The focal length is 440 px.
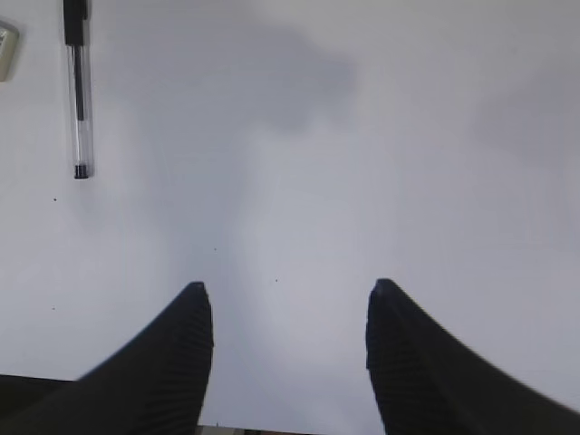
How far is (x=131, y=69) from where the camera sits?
28.4 centimetres

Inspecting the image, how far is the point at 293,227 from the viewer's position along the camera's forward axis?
0.30 metres

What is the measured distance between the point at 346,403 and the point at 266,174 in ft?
0.56

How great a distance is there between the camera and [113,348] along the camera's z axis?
0.30 m

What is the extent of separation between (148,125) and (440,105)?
0.19m

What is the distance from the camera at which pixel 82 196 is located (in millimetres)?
292

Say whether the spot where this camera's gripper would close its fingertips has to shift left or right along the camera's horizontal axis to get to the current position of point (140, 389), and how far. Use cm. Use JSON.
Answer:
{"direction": "left", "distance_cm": 2.3}

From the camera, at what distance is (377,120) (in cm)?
29.0

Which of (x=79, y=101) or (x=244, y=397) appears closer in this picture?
(x=79, y=101)

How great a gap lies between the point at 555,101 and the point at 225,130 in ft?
0.71

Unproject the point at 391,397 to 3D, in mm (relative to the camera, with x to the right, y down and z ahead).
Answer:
(22, 44, 99)

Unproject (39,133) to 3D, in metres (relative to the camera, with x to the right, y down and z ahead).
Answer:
(-0.161, -0.043, 0.287)

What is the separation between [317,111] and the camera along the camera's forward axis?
28.9cm

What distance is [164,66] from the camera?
0.932ft

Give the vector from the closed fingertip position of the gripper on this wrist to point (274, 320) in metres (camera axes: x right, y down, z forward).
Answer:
(-0.011, 0.057, 0.184)

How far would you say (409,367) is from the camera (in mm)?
87

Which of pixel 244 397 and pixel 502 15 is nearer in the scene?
pixel 502 15

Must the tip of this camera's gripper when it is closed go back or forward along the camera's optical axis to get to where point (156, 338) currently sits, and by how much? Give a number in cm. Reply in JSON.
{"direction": "back", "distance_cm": 3.4}

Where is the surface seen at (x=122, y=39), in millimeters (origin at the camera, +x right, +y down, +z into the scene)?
(-106, -101, 281)

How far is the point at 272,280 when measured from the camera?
0.30 m

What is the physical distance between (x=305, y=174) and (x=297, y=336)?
112 millimetres

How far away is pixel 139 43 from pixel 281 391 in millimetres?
250

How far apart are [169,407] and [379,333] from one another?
0.05m

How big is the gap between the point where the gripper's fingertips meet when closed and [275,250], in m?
0.18
